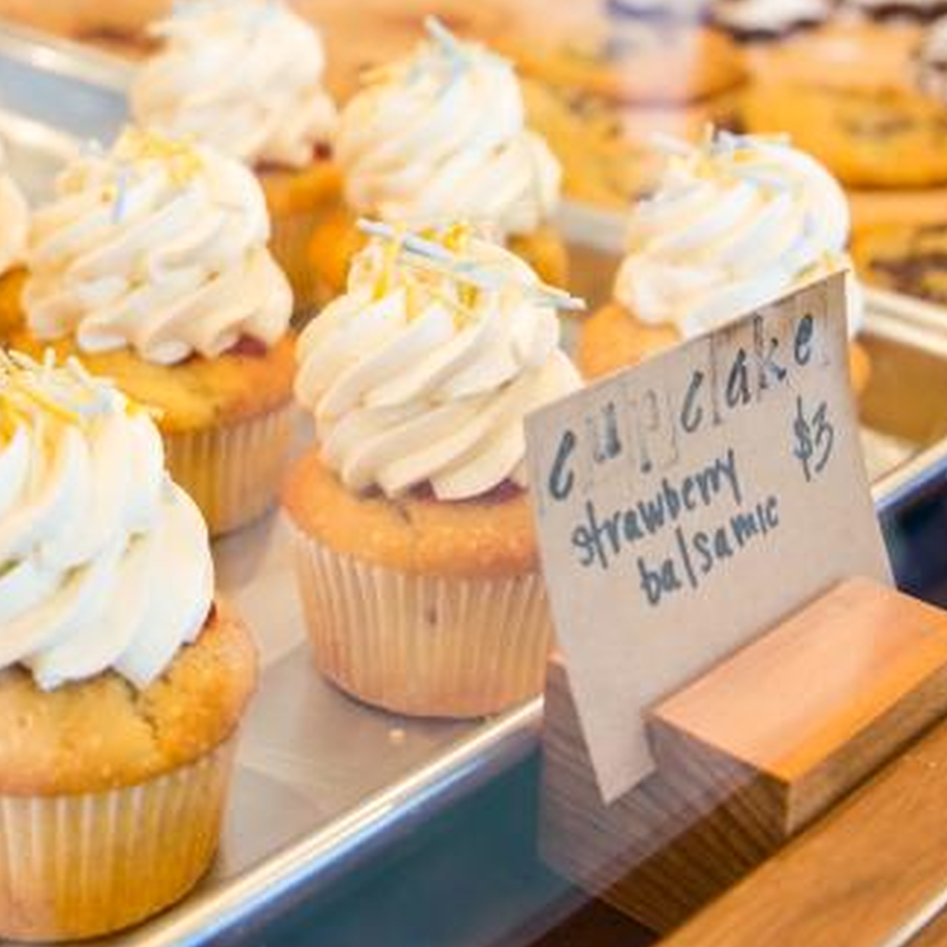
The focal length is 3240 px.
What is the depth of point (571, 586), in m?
0.519
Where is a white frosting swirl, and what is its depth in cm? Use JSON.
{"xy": [36, 536], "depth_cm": 54.7}
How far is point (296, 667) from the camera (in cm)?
64.0
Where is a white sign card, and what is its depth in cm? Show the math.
Pixel: (700, 510)
Edge pixels: (588, 755), (840, 276)
Size in pixels = sqrt((840 - 588)^2 + (755 - 276)^2) = 541 px
Real size ≈ 9.0 cm
Distance = focal length * real size / size in pixels = 3240 * 9.0 / 541 = 53.9 cm
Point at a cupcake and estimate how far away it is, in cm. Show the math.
Pixel: (48, 662)
Edge pixels: (18, 358), (71, 936)
Size in pixels = sqrt((71 - 18)^2 + (936 - 358)^2) = 580 px
Real size ≈ 9.9 cm
Distance = focal length * real size / size in pixels = 3240 * 9.9 / 580 = 55.3 cm
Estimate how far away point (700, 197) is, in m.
0.686
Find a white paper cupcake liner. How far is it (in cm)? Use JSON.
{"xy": [59, 849], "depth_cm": 55.2}
